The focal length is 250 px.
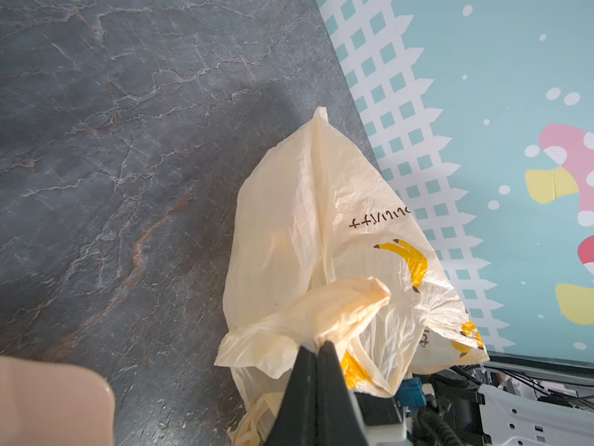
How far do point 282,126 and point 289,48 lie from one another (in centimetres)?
15.1

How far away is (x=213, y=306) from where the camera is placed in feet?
0.895

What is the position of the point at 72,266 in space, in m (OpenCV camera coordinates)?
(-0.173, 0.031, 0.206)

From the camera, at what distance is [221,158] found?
307mm

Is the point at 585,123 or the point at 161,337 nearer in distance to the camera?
the point at 161,337

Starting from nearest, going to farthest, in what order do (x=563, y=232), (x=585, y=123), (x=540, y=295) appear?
(x=585, y=123)
(x=563, y=232)
(x=540, y=295)

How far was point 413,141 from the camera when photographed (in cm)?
56.2

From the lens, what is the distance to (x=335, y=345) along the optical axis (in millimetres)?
94

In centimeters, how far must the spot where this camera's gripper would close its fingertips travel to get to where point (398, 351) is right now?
9.7

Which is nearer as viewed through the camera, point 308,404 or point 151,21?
point 308,404

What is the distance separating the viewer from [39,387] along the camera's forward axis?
0.149 m

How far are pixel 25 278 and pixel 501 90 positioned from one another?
2.218 feet

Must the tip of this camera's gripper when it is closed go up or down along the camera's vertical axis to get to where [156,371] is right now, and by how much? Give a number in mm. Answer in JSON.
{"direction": "down", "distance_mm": 73}

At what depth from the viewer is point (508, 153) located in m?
0.464

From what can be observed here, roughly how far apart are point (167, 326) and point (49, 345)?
0.247ft

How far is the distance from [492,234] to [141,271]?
668 mm

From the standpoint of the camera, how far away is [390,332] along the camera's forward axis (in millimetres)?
167

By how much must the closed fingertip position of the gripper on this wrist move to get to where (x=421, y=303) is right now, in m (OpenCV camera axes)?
(0.087, 0.008, 0.087)

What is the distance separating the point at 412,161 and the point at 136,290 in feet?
1.913

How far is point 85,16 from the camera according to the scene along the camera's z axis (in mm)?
237

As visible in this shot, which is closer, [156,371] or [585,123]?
[156,371]

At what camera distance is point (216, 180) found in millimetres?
299

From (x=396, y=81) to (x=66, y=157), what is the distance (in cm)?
57.2

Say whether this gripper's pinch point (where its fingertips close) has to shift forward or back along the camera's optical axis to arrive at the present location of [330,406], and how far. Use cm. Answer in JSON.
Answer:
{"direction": "back", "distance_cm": 3.0}

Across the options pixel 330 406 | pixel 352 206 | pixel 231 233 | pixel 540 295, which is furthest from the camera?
pixel 540 295

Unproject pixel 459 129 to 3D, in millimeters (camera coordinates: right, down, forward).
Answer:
(344, -184, 498)

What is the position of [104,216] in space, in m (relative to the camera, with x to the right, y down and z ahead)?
(-0.163, -0.005, 0.225)
